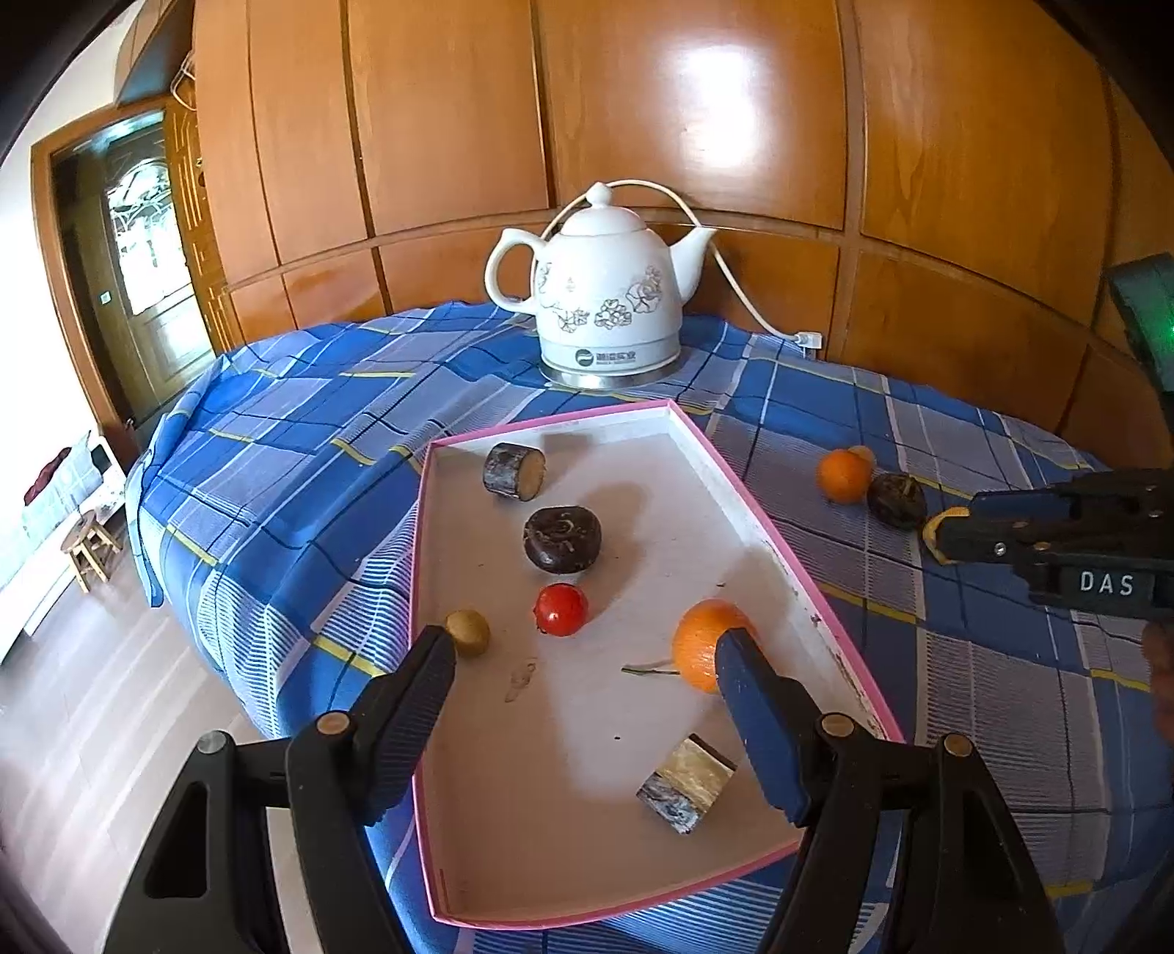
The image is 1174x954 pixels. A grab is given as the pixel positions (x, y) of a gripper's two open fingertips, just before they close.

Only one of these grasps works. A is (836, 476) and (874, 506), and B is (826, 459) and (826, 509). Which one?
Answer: B

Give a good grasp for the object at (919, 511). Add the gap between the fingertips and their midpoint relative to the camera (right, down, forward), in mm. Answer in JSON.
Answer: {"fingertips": [[809, 456], [880, 515]], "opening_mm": 75, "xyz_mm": [181, -20, 279]}

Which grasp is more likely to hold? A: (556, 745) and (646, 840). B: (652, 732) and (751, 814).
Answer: B

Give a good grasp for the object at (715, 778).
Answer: [[641, 757], [729, 828]]

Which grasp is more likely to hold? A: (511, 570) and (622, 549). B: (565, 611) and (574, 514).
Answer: A

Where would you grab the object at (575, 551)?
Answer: [[509, 562], [622, 545]]

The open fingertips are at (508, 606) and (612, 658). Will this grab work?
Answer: Yes

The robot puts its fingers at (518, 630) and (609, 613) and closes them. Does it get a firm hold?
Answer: Yes

